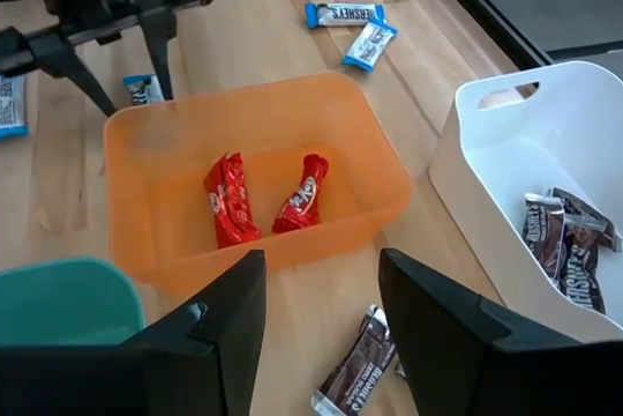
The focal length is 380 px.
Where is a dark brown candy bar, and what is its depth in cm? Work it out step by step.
Pixel: (340, 396)
Edges: (344, 358), (378, 380)
Size in pixels = √((378 − 344)² + (380 − 358)²) = 40 px
Real size ≈ 2.4 cm
Distance = focal length × real size / size in pixels = 380 × 2.4 / 40 = 22.8 cm
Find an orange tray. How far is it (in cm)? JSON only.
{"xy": [282, 120], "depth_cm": 30.7}
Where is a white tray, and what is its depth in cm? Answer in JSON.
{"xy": [577, 139], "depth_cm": 31.5}
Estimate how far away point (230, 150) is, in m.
0.314
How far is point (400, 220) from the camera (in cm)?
30.0
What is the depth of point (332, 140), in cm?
33.0
